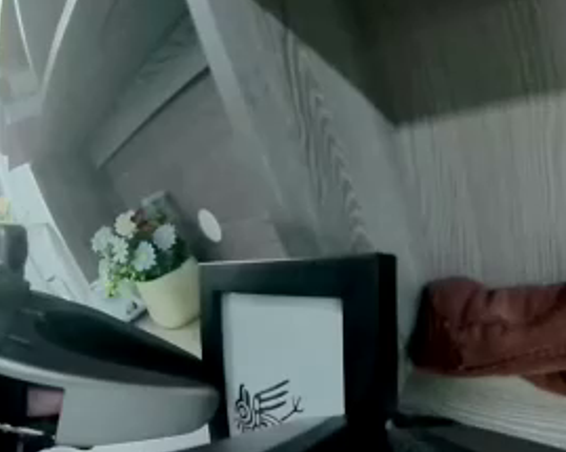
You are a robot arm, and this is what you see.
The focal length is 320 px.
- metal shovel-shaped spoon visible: no
